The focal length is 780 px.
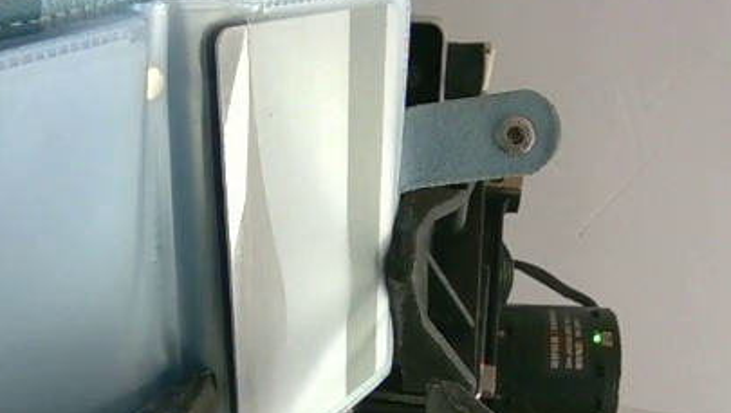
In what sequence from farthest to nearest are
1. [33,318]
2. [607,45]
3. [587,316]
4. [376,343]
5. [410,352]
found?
[607,45] → [587,316] → [410,352] → [376,343] → [33,318]

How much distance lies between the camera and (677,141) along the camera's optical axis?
0.770 metres

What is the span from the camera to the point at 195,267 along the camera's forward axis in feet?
0.435

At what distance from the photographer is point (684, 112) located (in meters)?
0.768

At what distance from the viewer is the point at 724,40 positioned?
760 mm

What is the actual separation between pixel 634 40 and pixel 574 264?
0.219 m

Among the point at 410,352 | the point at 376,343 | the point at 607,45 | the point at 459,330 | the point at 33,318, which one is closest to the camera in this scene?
the point at 33,318

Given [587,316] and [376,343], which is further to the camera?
[587,316]

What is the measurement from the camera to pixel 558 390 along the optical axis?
0.321m

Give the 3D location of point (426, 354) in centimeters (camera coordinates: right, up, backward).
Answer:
(1.7, -4.0, -21.0)

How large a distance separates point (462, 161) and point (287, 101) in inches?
2.45

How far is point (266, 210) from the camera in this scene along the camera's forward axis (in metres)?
0.140

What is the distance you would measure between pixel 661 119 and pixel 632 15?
0.102 metres

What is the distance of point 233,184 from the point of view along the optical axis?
131 mm

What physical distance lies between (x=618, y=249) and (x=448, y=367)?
606 millimetres

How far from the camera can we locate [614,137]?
0.777 metres

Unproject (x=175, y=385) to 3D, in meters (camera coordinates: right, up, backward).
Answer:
(-0.032, -0.030, -0.129)

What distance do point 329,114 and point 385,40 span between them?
2.1cm

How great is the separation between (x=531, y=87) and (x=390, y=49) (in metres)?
0.646

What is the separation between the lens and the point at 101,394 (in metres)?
0.120

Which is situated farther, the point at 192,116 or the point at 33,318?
the point at 192,116

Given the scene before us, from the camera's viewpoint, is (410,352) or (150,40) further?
(410,352)

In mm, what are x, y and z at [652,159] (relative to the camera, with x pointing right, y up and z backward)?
(276, 43, -774)
